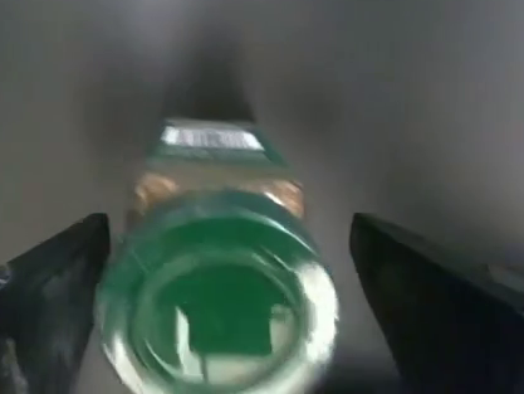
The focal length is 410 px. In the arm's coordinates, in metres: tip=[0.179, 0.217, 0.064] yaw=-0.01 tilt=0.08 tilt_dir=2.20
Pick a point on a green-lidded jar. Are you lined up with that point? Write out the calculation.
Green-lidded jar: pixel (216, 281)
Going straight down, the gripper lands at: (241, 236)
Offset right in the picture: about -0.006 m
Offset up in the picture: about 0.013 m, ignoring height (the point only appears below the landing spot because of the viewpoint)
Picture right, in the arm's axes = (cos(yaw), sin(yaw)) = (cos(-0.01), sin(-0.01)) = (1.000, -0.010)
Picture up, in the arm's axes = (-sin(yaw), cos(yaw)) = (0.010, 1.000)
Move = offset right * picture right + offset up * picture up = -0.006 * (1.000, -0.010) + 0.013 * (0.010, 1.000) = (-0.006, 0.013) m
Goal = tip + move = (0.179, 0.217) + (-0.006, 0.013) = (0.173, 0.230) m
Distance to move = sqrt((-0.006)^2 + 0.013^2) = 0.014 m
Lined up (within 0.02 m)? 0.014 < 0.02, so yes
